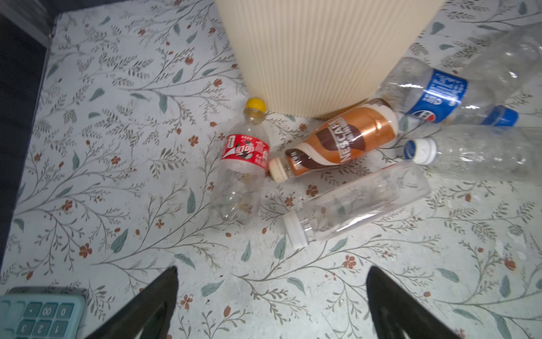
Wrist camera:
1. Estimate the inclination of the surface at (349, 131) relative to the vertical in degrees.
78
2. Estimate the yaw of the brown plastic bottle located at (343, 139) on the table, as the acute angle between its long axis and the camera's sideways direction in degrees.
21
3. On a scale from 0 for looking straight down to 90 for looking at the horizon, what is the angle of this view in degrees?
17
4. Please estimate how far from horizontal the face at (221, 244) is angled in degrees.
0
